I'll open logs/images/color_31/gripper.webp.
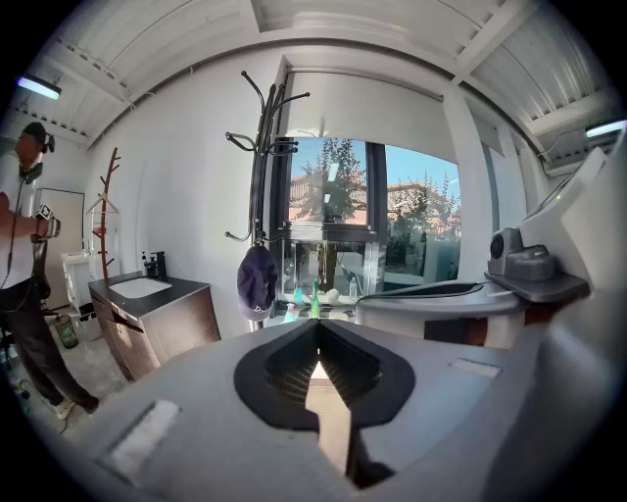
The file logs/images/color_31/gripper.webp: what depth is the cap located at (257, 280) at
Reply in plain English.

Roughly 39.4 centimetres from the viewpoint.

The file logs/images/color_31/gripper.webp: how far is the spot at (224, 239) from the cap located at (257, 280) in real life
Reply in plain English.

approx 49.6 centimetres

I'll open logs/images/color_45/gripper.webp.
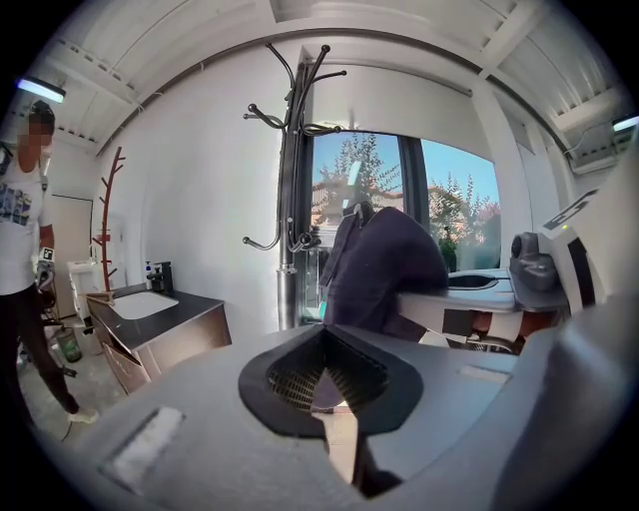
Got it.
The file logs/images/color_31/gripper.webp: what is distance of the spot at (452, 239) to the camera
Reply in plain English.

That's 106.7 centimetres.

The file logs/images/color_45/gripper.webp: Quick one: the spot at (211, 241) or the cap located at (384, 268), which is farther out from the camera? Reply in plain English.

The more distant is the spot at (211, 241).

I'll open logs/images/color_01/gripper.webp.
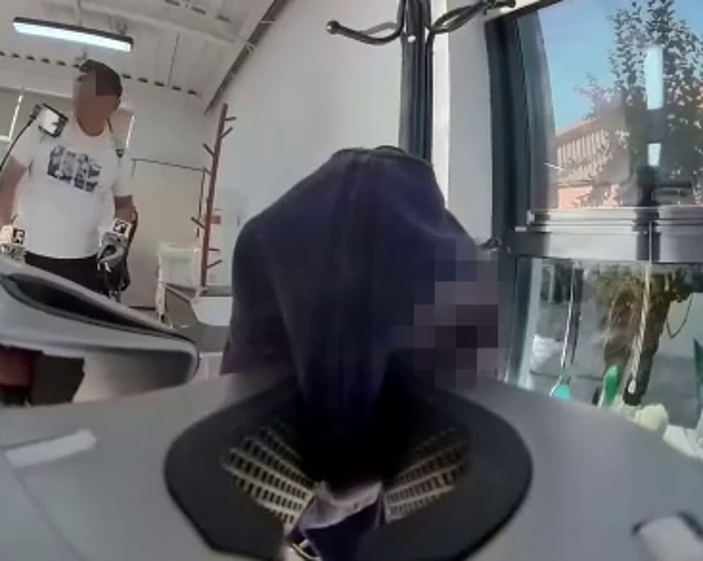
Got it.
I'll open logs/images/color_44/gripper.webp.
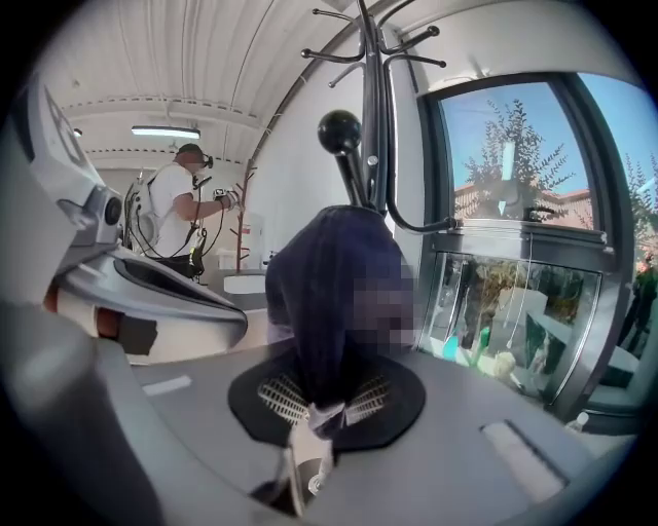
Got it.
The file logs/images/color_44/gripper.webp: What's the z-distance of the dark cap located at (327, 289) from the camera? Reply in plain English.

The depth is 8.7 centimetres.

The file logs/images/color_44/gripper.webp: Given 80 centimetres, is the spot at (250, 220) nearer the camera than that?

no

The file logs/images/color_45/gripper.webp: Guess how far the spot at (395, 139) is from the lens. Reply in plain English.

82.8 centimetres or so.

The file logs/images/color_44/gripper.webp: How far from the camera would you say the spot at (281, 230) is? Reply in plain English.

Roughly 114.3 centimetres.

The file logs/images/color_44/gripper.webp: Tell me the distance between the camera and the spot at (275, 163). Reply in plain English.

Close to 141.1 centimetres.

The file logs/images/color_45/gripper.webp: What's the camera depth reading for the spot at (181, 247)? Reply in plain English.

The spot at (181, 247) sits about 65.0 centimetres away.

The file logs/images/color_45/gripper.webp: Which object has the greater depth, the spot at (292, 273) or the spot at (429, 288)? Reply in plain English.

Farther: the spot at (292, 273)

